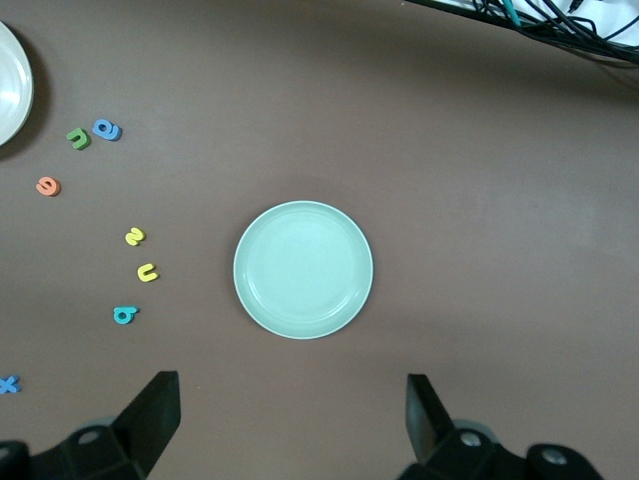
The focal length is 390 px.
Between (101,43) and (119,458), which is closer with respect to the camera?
(119,458)

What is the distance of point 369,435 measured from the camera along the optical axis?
1.968ft

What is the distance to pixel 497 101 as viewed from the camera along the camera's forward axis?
57.1cm

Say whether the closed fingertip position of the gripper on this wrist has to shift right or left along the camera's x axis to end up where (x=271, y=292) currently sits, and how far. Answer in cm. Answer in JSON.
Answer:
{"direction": "left", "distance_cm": 6.4}

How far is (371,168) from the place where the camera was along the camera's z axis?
56.8cm

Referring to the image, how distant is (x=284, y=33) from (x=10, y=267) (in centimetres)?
51.7

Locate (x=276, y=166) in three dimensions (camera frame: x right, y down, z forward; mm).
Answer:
(-67, -109, 561)

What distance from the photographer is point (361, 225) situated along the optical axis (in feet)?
1.88

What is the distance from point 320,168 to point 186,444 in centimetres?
46.5

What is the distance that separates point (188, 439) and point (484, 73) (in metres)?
0.71

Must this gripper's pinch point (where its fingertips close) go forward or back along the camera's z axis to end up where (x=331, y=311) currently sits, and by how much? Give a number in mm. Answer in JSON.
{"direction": "forward", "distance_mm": 410}

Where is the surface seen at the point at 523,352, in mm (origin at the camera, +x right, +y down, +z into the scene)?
(317, 174, 604)

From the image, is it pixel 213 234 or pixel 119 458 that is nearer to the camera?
pixel 119 458

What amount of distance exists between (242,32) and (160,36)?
0.11 meters

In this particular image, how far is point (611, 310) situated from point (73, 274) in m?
0.82

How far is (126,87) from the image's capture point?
1.773 feet

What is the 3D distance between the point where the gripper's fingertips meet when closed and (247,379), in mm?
457

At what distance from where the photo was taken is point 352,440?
1.965ft

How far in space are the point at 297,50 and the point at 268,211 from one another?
0.23 metres

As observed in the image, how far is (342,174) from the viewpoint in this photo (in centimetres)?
56.7

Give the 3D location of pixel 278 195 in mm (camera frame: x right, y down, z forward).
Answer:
(-64, -67, 564)

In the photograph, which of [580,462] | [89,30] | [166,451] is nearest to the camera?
[580,462]

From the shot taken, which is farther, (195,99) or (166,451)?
(166,451)

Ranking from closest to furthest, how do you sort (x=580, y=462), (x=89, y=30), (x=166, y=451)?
(x=580, y=462)
(x=89, y=30)
(x=166, y=451)

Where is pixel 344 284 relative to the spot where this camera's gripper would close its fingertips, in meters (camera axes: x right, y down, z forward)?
(0.045, 0.004, 0.410)

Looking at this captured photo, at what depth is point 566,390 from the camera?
0.61m

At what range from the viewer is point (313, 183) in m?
0.57
